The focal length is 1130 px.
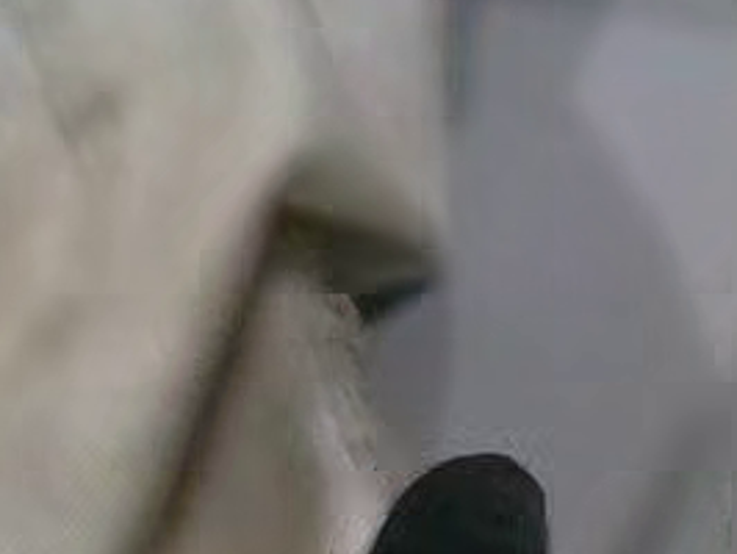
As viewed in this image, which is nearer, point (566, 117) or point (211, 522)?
point (211, 522)

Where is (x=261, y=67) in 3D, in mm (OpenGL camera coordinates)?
(-13, 26, -154)

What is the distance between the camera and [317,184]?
0.495ft

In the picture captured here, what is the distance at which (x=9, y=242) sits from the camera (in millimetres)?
159

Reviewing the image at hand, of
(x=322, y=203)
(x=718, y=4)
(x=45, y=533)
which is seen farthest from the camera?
(x=718, y=4)

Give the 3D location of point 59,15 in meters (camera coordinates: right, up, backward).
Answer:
(-0.042, 0.036, -0.173)

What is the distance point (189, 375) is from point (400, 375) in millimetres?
63

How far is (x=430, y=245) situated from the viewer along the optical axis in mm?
183

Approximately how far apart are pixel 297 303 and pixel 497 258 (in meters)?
0.054

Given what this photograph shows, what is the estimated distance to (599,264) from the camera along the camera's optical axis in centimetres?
18.1

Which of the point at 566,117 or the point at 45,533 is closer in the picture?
the point at 45,533

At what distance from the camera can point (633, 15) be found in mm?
209

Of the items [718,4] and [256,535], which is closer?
[256,535]

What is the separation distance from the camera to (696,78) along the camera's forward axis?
0.193m

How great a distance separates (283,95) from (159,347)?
38 millimetres

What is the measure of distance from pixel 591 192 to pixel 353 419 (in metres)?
0.071

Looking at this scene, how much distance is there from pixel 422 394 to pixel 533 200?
0.040 m

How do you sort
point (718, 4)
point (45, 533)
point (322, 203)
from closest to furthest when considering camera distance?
point (45, 533) → point (322, 203) → point (718, 4)

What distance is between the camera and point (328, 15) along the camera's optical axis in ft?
0.607

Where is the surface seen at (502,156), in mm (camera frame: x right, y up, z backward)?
(24, 21, -206)

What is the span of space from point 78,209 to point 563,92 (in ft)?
0.301

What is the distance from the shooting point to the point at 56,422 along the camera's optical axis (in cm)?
13.0

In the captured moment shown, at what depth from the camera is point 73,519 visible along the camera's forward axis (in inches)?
4.75
